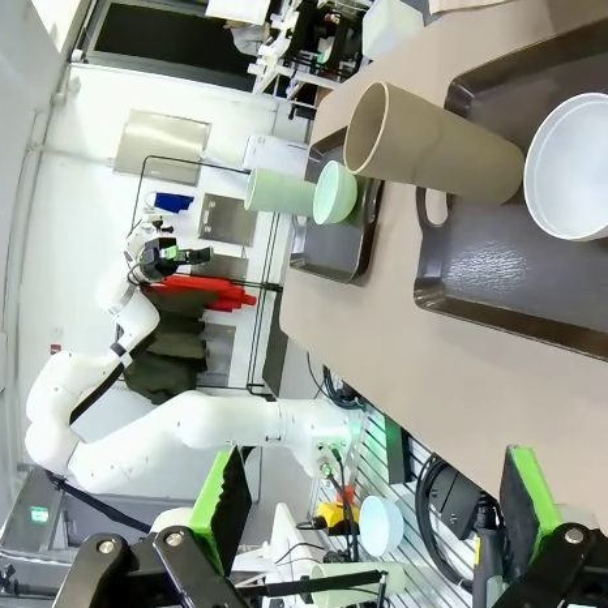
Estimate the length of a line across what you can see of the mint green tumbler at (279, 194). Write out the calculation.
Physical size ≈ 7.6 cm
Edge pixels: (278, 212), (282, 173)
Apparent size = √((282 - 278)² + (212 - 173)²) = 39 px
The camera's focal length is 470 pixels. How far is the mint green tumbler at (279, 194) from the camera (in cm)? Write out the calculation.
Depth = focal length × physical size / apparent size = 470 × 7.6 / 39 = 91.6 cm
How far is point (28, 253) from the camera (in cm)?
354.0
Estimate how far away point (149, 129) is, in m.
3.729
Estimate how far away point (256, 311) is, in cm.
454.1
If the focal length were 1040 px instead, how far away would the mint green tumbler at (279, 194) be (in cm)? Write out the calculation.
Depth = focal length × physical size / apparent size = 1040 × 7.6 / 39 = 202.7 cm
